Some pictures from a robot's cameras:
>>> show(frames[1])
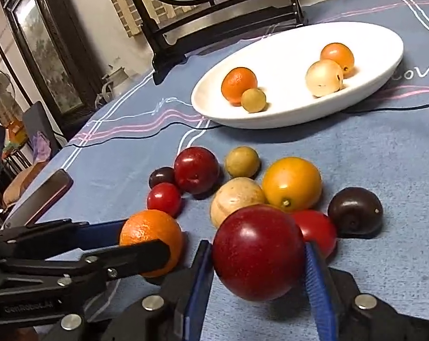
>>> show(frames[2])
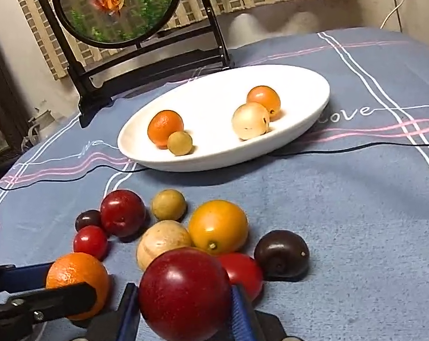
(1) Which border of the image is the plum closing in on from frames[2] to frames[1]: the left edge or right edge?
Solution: right edge
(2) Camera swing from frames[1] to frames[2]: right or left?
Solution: right
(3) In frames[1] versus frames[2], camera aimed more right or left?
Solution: left
